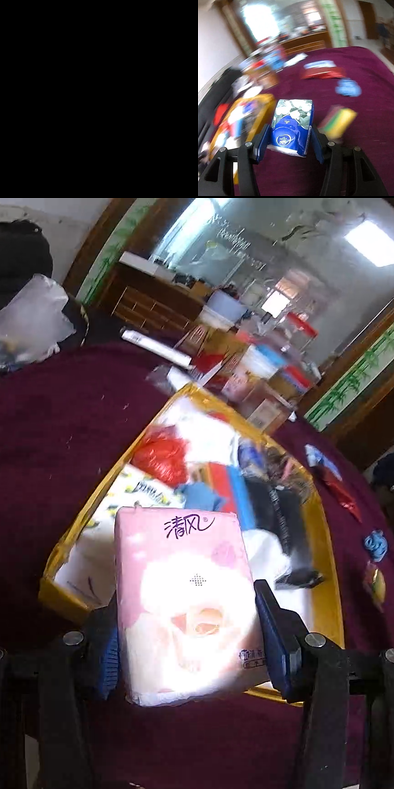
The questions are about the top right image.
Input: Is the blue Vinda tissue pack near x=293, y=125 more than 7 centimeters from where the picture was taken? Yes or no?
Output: Yes
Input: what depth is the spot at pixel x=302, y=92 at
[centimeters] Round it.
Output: Approximately 33 centimeters.
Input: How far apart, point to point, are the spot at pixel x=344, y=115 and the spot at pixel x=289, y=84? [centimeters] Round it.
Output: I get 27 centimeters.
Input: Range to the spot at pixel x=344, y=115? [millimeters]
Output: It's about 194 millimeters away.
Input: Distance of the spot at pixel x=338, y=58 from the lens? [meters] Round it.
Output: Close to 0.45 meters.
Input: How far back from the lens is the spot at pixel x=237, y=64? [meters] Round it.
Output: The depth is 1.49 meters.
